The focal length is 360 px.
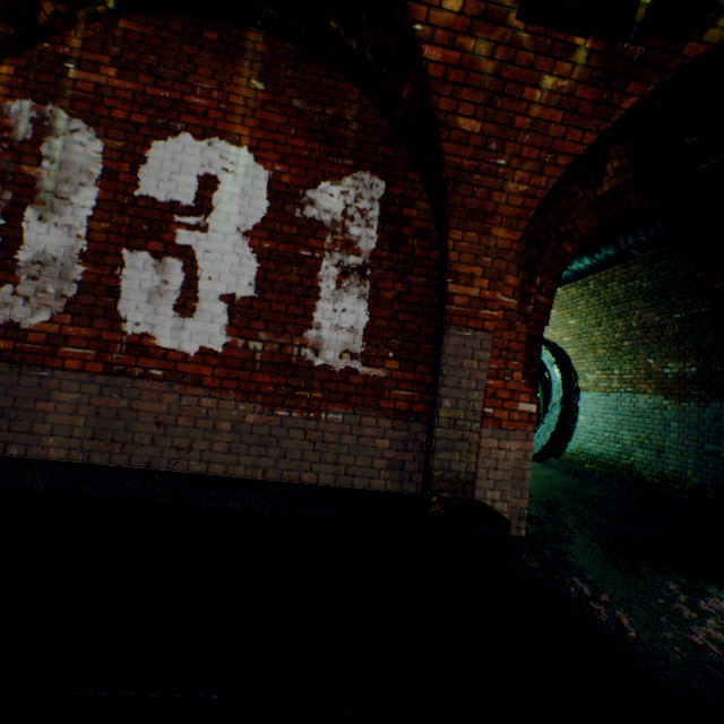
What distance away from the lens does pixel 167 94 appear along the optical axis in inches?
127

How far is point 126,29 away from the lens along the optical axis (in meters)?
3.21

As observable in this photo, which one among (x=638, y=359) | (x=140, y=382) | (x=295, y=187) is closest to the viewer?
(x=140, y=382)

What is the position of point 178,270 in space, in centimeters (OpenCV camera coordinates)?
(-161, -80, 316)

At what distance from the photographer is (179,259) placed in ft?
10.4

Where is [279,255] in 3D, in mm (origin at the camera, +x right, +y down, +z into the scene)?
(-745, -971, 3289)

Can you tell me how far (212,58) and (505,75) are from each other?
2582 mm

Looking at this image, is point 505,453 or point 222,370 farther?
point 505,453

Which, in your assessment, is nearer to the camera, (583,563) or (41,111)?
(41,111)

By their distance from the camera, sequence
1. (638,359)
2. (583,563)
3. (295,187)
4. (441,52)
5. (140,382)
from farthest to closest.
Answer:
(638,359), (583,563), (295,187), (140,382), (441,52)

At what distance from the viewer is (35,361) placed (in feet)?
9.76

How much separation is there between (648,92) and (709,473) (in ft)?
18.2

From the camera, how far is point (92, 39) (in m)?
3.17

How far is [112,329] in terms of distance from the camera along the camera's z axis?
3.07 metres

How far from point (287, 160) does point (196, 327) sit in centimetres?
175

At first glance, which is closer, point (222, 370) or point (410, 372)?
point (222, 370)

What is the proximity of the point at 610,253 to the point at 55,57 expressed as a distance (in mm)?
6194

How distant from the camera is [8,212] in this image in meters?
3.00

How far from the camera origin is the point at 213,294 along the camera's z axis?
126 inches

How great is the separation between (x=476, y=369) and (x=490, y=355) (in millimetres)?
246

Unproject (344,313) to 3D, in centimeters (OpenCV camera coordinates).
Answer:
(-16, -44, 334)

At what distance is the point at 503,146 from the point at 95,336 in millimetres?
3768

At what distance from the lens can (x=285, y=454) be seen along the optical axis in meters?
3.21
